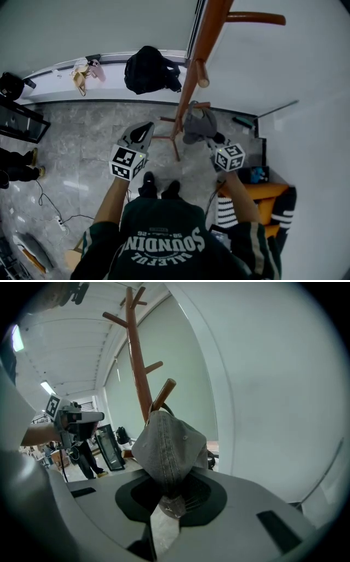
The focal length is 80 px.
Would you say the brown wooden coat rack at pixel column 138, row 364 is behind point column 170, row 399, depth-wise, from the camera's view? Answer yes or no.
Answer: no
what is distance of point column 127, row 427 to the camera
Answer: 174.9 cm
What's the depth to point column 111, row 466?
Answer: 152.6 cm
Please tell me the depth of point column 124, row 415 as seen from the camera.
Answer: 165.3 cm
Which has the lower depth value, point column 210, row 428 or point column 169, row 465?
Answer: point column 169, row 465
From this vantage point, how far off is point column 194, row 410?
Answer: 75.3 cm
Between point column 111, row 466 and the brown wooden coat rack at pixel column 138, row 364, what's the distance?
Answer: 227.7 cm
